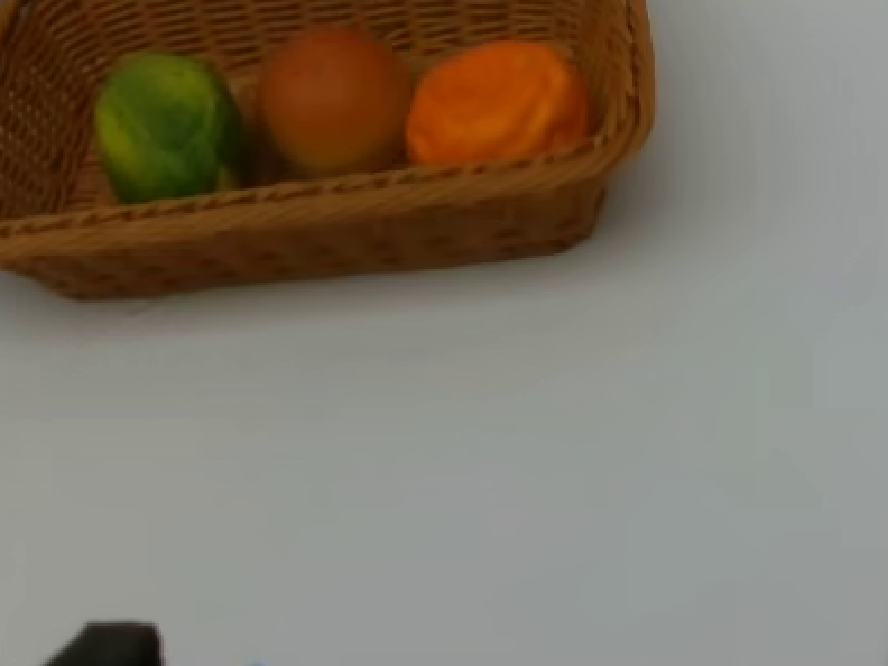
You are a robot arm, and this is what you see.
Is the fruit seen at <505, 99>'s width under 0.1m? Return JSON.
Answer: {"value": true}
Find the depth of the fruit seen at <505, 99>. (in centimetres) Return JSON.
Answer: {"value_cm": 51.6}
